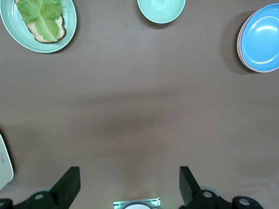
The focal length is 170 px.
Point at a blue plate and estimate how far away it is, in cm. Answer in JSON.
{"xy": [262, 38], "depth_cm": 54.7}
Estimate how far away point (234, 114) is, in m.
0.621
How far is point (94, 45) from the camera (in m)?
0.521
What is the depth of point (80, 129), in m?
0.588
